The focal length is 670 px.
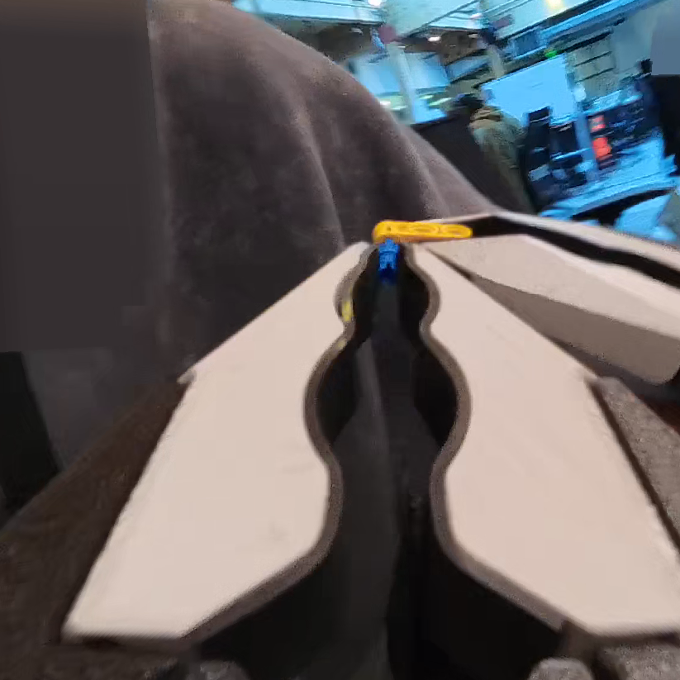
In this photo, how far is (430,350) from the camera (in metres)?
0.100

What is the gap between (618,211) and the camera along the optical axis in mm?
1374

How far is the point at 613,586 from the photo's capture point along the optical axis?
0.216 feet

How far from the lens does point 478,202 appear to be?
1.181 feet

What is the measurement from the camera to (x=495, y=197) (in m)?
1.398

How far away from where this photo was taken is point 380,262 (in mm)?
142

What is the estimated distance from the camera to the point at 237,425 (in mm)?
89
